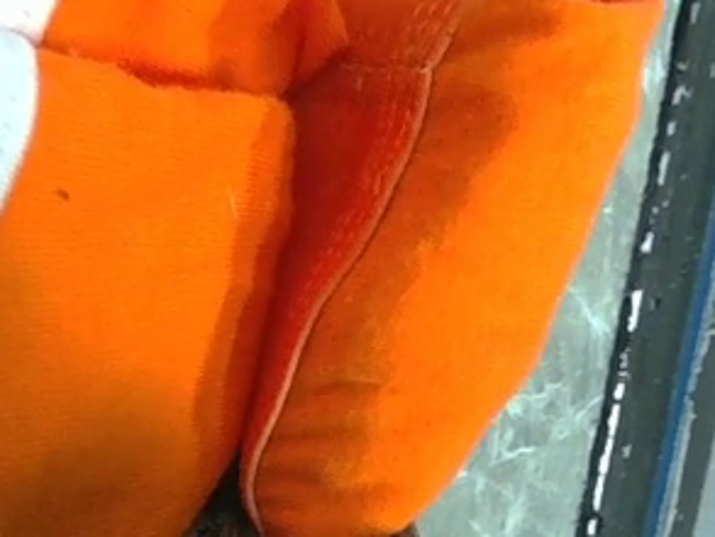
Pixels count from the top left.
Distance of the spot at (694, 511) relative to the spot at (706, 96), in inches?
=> About 7 inches
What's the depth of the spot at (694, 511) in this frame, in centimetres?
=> About 41 centimetres
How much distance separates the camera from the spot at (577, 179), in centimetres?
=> About 12 centimetres
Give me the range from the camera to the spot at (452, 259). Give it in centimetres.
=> About 11 centimetres
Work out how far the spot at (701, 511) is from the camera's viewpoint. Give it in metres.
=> About 0.42 metres
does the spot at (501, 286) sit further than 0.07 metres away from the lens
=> Yes
